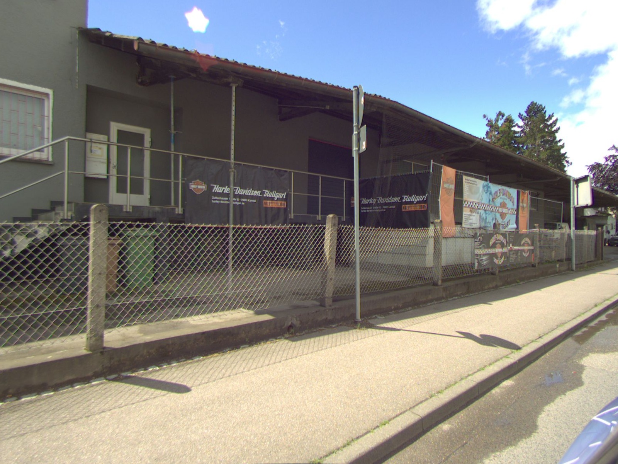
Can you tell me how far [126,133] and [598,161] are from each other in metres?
80.9

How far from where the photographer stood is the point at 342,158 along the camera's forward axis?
13870 mm

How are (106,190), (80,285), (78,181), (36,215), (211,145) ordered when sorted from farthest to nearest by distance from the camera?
1. (211,145)
2. (106,190)
3. (78,181)
4. (36,215)
5. (80,285)

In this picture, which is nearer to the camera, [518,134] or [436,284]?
[436,284]

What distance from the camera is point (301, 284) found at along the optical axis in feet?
25.7

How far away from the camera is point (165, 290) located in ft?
21.9

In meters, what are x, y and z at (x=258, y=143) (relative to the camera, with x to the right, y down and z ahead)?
(-1.45, -2.46, 10.99)

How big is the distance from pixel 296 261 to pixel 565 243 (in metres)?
10.0

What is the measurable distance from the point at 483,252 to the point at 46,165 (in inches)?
370

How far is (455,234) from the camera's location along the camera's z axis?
10.4 m

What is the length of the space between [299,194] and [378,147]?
4536 mm

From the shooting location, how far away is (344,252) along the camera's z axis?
11.3m

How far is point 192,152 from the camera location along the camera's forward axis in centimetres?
958

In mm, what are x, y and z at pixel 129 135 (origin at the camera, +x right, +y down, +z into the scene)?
(-4961, -2571, 10432)

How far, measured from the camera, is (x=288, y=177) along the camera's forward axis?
31.5 feet

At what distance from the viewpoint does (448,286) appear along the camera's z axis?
7778mm

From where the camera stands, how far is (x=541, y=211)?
28.0 m

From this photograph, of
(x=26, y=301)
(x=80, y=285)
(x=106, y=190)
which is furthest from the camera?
(x=106, y=190)

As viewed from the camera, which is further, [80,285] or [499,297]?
[499,297]

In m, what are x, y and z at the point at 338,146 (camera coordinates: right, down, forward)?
(1.05, -2.93, 13.73)

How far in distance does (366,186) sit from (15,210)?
26.7ft

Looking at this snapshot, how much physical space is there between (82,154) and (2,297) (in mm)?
3246
